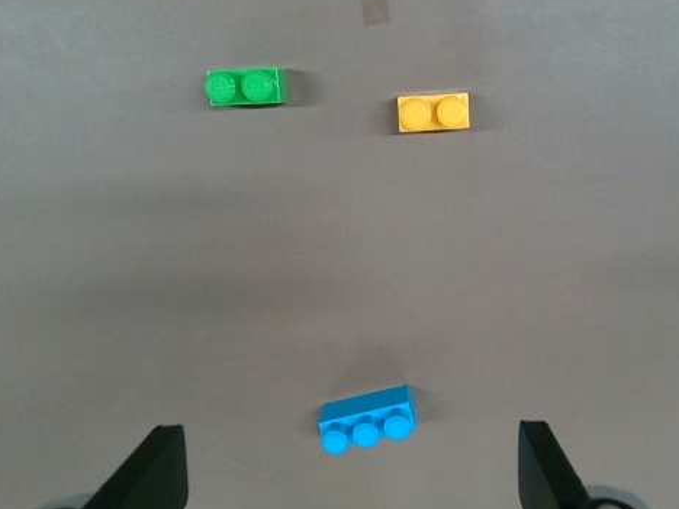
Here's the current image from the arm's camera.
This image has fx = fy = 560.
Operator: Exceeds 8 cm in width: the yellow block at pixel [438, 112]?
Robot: nope
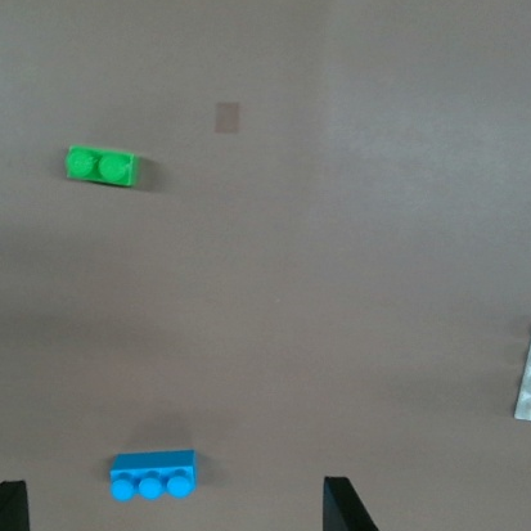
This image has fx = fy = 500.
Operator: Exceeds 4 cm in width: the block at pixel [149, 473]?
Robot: yep
